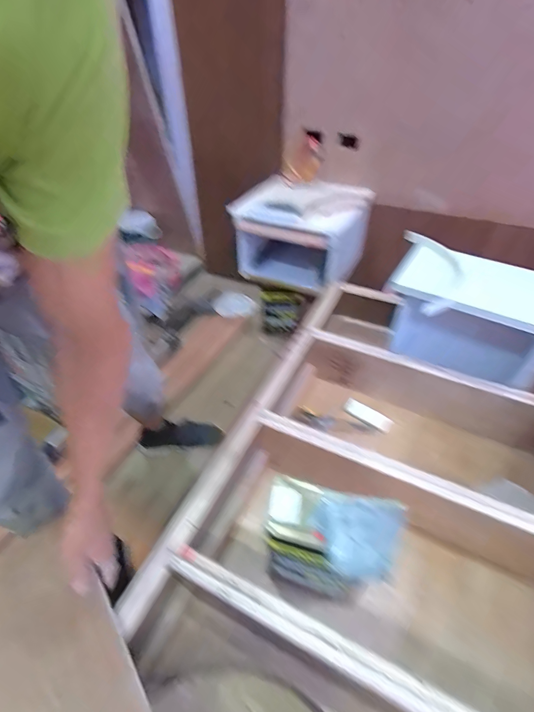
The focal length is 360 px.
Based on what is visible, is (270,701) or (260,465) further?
(260,465)

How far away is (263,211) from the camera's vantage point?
3.873ft

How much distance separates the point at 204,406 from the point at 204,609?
2.261ft

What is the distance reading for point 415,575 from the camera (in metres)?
0.68

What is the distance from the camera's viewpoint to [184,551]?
0.57m

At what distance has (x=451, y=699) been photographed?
0.45 meters

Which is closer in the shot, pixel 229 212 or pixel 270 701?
pixel 270 701

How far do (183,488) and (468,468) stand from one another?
0.79 m

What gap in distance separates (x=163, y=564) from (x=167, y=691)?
7.64 inches

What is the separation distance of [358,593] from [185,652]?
31.7 centimetres

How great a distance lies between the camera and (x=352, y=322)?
1.14m

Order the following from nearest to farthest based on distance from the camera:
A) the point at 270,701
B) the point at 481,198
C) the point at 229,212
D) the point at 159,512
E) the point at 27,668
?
1. the point at 27,668
2. the point at 270,701
3. the point at 159,512
4. the point at 229,212
5. the point at 481,198

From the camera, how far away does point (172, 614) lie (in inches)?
23.54

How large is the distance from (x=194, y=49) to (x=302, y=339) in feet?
4.16

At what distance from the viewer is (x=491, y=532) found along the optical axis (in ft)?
2.04

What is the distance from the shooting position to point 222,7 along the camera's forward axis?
4.066 ft

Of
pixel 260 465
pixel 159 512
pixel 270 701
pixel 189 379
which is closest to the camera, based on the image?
pixel 270 701

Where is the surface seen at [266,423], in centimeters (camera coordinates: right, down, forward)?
(-0.1, 14.3, 75.4)

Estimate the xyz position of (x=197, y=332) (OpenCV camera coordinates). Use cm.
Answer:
(-31.9, -10.9, 162.6)

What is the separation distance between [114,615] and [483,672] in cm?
58.9

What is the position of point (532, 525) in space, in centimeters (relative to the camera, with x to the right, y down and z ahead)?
(43.9, 28.0, 59.6)

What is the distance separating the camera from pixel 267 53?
123.1 cm

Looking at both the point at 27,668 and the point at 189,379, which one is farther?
the point at 189,379
